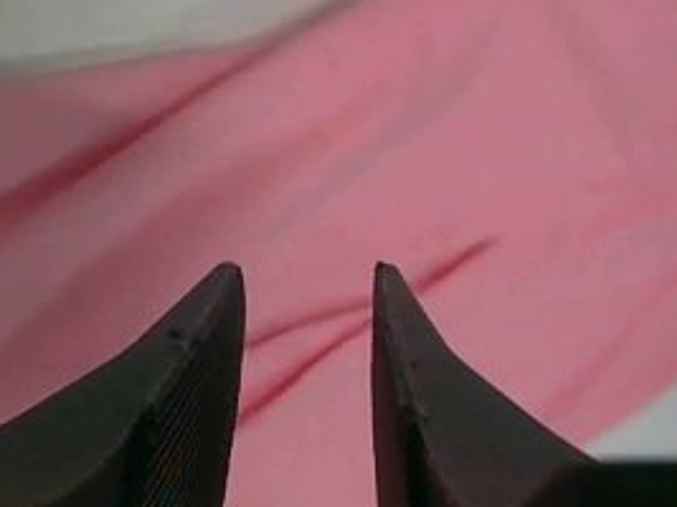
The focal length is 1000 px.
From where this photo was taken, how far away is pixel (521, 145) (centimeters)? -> I'd estimate 30.8 cm.
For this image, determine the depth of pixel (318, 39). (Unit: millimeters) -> About 251 mm from the camera.
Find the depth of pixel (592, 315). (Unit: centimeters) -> Roughly 36.3 cm from the viewpoint.
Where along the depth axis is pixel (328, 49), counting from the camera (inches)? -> Its depth is about 10.0 in.
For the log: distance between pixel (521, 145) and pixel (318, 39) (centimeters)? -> Around 8.6 cm.
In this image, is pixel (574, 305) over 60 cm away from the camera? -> no
